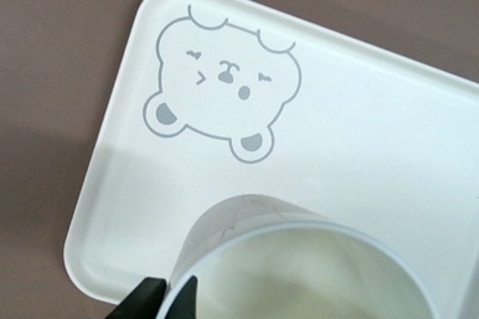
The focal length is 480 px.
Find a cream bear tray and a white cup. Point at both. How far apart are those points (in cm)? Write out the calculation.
Cream bear tray: pixel (240, 98), depth ~ 33.2 cm
White cup: pixel (283, 272), depth ~ 20.3 cm
Gap across the image ~ 8.4 cm
Depth gap = 33.2 - 20.3 = 12.9 cm
Distance = sqrt(gap across the image**2 + depth gap**2) = sqrt(8.4**2 + 12.9**2) = 15.4 cm
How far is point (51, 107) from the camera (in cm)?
32.2
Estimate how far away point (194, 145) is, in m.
0.331
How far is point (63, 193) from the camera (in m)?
0.327
